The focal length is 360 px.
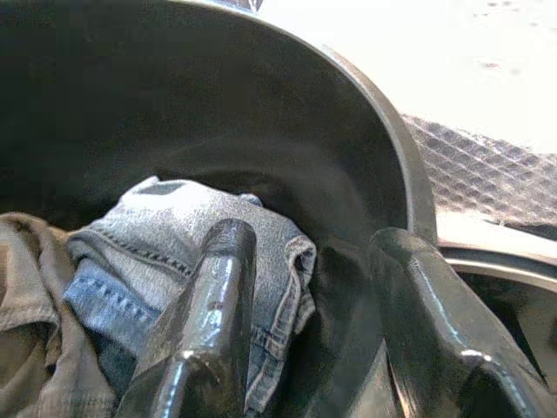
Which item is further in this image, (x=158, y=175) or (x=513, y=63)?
(x=158, y=175)

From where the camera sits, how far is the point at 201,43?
0.21 metres

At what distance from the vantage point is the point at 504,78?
16.0 cm

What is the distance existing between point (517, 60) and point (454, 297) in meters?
0.14

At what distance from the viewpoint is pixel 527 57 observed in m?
0.15

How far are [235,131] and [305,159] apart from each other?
0.200ft

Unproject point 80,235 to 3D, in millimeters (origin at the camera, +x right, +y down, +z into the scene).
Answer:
(-154, 21, 271)

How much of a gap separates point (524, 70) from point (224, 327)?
17.0cm

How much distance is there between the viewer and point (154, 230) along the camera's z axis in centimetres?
26.4

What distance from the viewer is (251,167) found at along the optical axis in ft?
0.94

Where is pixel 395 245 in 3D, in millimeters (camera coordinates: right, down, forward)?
(27, 9, 85)

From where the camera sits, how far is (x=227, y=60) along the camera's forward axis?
21.3 cm

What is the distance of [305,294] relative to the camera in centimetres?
26.9

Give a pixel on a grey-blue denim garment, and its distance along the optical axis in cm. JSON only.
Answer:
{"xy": [166, 231], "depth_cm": 26.2}

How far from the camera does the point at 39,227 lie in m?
0.27

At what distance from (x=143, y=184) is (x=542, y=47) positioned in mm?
277

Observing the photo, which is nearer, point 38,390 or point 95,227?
point 38,390

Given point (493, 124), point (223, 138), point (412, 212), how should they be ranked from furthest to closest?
1. point (223, 138)
2. point (493, 124)
3. point (412, 212)
